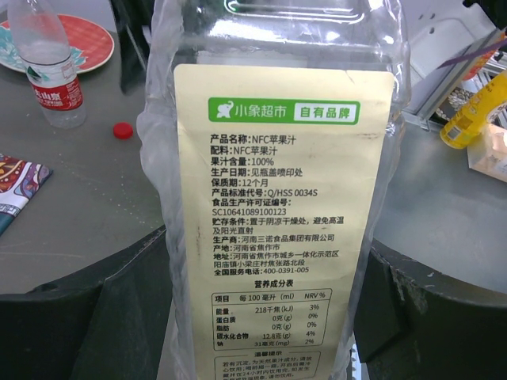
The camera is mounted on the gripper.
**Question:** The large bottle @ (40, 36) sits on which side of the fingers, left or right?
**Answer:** left

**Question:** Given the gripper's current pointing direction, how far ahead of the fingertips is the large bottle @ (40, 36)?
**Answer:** roughly 33.3 centimetres

